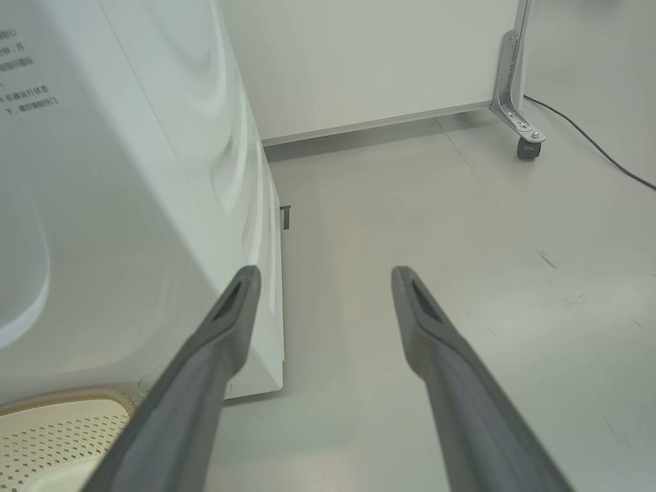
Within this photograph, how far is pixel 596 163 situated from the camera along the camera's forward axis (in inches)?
29.47

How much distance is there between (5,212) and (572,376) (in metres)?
0.62

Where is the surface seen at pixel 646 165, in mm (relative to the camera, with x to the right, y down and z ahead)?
(659, -168, 716)

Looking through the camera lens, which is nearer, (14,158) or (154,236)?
(14,158)

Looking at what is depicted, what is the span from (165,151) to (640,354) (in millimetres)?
612

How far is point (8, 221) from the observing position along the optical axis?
22.0 centimetres

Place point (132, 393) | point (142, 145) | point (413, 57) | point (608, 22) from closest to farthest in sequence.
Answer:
point (142, 145) → point (132, 393) → point (413, 57) → point (608, 22)

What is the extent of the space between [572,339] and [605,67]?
103.6 cm

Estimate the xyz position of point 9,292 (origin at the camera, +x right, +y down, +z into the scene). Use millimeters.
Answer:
(-274, 39, 264)

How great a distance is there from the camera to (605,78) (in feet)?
3.33

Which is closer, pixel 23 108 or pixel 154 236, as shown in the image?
pixel 23 108

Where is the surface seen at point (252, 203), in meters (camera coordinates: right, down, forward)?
(-0.112, -0.063, 0.485)

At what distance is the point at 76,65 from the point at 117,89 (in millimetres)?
25

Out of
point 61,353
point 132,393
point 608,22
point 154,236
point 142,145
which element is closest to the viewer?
point 142,145

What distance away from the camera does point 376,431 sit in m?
0.41

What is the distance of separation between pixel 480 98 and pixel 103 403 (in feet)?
3.11

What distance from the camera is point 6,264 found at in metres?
0.24

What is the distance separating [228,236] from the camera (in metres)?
0.33

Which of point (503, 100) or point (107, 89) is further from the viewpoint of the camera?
point (503, 100)

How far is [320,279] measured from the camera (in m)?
0.61

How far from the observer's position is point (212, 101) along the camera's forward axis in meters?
0.38

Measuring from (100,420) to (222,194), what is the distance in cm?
30.2

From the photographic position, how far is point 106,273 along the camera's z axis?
243mm
